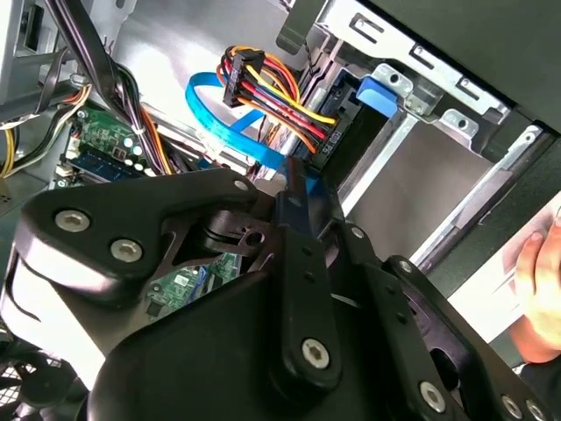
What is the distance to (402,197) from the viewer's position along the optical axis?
0.797ft

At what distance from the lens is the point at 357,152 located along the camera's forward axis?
15.7 cm

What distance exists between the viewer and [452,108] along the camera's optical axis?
0.468ft

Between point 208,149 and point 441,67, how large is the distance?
175mm

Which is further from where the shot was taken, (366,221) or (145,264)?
(366,221)

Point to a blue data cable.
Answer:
(210,124)

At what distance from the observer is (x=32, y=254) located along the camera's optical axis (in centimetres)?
6.7

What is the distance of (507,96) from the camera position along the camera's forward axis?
12.6 centimetres

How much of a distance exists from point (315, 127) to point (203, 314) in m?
0.098

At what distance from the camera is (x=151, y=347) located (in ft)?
0.202

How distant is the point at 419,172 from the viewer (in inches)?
9.30

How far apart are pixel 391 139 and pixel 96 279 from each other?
127 millimetres

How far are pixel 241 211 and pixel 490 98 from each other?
0.102 m

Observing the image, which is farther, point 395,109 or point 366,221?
point 366,221

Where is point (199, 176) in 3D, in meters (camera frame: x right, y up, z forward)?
(-0.024, 0.009, 0.106)

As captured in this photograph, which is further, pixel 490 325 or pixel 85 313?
pixel 490 325

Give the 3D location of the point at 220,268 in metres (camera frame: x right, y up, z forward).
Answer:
(-0.058, -0.061, 0.344)

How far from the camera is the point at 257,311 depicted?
0.259ft
